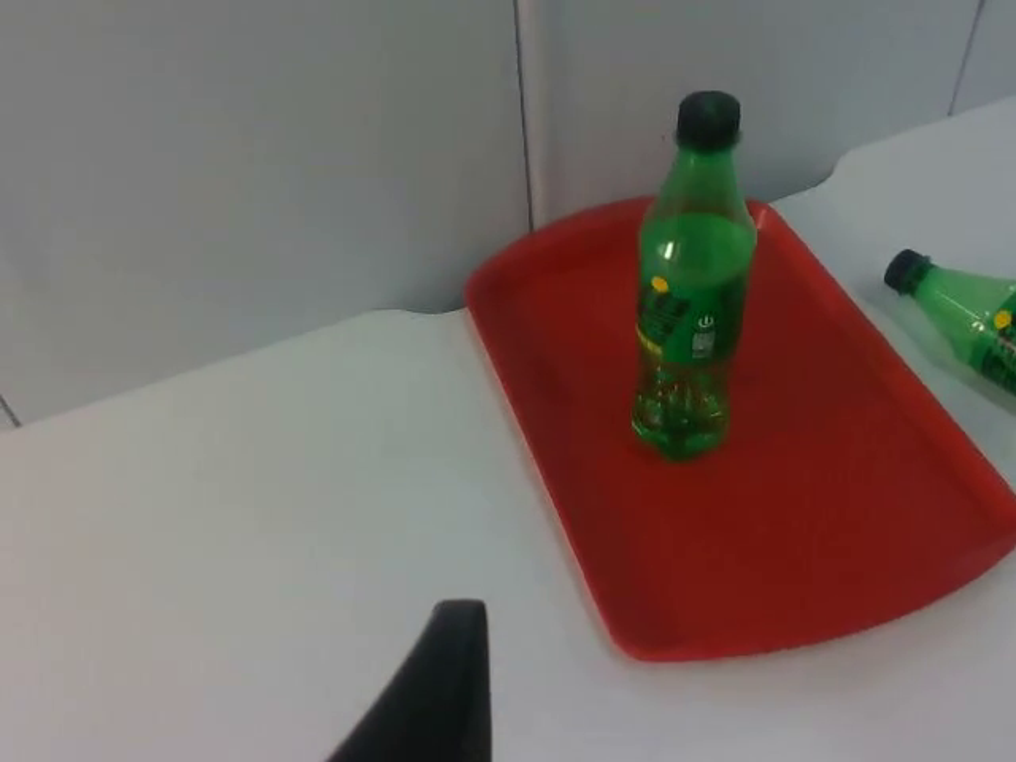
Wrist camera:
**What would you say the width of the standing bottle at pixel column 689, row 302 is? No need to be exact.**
6 cm

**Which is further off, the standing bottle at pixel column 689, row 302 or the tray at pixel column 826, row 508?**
The tray

